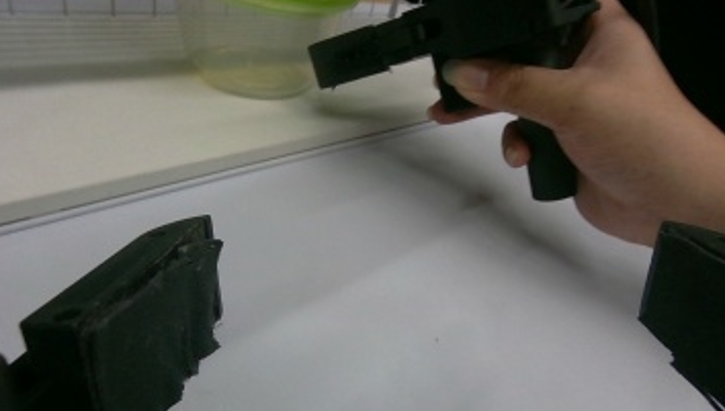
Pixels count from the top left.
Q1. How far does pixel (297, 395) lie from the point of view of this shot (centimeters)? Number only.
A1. 15.2

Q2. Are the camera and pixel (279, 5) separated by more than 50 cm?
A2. nope

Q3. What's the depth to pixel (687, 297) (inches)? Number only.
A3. 3.0

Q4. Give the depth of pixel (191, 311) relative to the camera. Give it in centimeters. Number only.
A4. 7.8

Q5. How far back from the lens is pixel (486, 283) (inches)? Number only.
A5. 8.6

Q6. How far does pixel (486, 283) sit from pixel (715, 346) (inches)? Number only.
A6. 5.9

